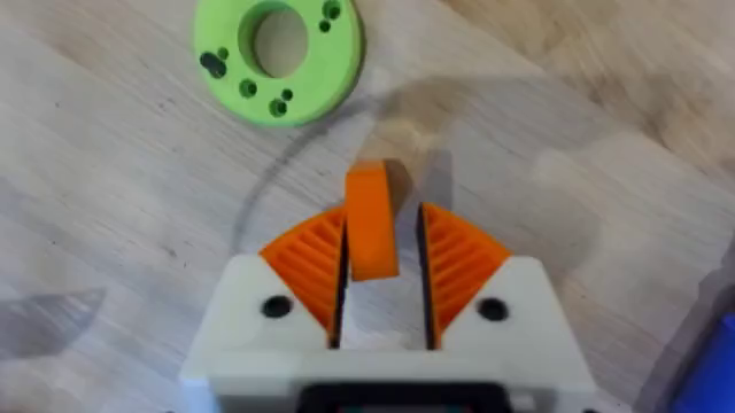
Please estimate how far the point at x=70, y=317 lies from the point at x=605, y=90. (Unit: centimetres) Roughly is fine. roughly 37 cm
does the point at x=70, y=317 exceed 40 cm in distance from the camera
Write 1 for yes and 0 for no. 0
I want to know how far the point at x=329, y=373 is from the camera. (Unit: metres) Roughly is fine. roughly 0.11 m
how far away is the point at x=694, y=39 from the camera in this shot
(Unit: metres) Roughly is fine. roughly 0.22 m
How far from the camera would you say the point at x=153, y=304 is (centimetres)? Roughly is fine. roughly 28 cm
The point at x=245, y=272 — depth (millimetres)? roughly 159 mm
